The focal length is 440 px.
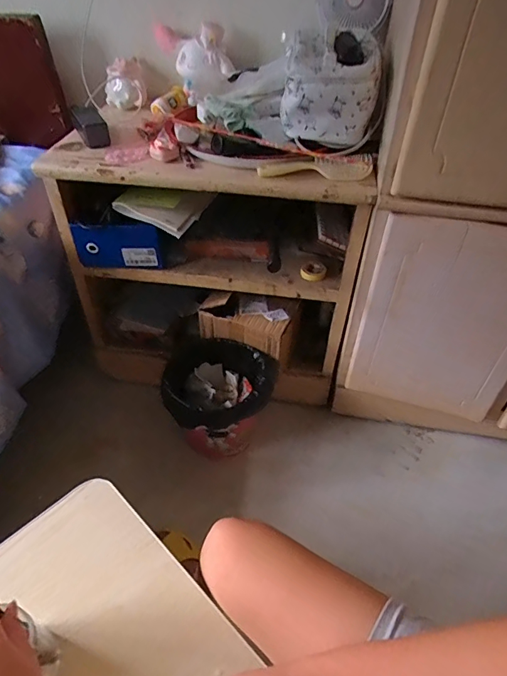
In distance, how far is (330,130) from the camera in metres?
0.84

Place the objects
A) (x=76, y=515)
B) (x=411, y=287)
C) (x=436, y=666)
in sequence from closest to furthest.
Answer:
(x=436, y=666) < (x=76, y=515) < (x=411, y=287)

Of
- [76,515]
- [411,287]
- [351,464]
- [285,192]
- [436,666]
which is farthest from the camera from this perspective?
[351,464]

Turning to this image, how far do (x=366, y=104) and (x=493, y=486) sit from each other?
1.02 m

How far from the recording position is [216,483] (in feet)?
3.77

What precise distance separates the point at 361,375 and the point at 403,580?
497 millimetres

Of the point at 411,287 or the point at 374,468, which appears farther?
the point at 374,468

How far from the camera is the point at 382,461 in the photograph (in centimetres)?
120.3

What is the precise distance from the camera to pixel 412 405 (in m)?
1.17

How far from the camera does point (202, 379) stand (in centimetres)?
112.1

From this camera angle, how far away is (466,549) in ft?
3.54

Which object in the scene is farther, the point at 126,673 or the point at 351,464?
the point at 351,464

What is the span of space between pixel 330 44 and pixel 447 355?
717mm

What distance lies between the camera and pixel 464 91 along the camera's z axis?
0.53m

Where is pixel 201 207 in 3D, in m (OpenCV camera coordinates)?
(-0.120, -0.301, 1.011)

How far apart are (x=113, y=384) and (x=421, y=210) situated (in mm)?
853

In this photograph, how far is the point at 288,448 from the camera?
3.894 feet

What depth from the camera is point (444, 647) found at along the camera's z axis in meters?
0.39

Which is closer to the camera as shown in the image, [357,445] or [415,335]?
[415,335]

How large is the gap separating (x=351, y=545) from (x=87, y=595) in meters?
0.73

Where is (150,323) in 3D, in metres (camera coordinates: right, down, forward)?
(-0.294, -0.042, 1.246)

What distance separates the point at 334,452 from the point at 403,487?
0.649 feet

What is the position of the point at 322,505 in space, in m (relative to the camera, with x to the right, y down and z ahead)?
(0.179, 0.432, 1.129)
